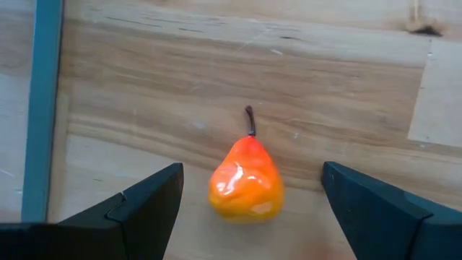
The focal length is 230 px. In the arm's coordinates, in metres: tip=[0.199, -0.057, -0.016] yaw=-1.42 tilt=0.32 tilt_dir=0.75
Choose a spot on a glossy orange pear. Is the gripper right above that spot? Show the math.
Glossy orange pear: pixel (245, 180)
Going straight down, the gripper lands at: (258, 169)
Offset right in the picture: about -0.004 m
Offset up in the picture: about 0.000 m
Picture right, in the arm's axes = (cos(yaw), sin(yaw)) = (cos(-1.42), sin(-1.42)) = (0.150, -0.989)
Picture up, in the arm's axes = (-sin(yaw), cos(yaw)) = (0.989, 0.150)
Move = offset right * picture right + offset up * picture up = -0.004 * (0.150, -0.989) + 0.000 * (0.989, 0.150) = (-0.001, 0.004) m
Goal = tip + move = (0.199, -0.057) + (-0.001, 0.004) = (0.198, -0.053) m
Length of the move = sqrt((-0.001)^2 + 0.004^2) = 0.004 m
Lined up (within 0.02 m)? 0.004 < 0.02, so yes
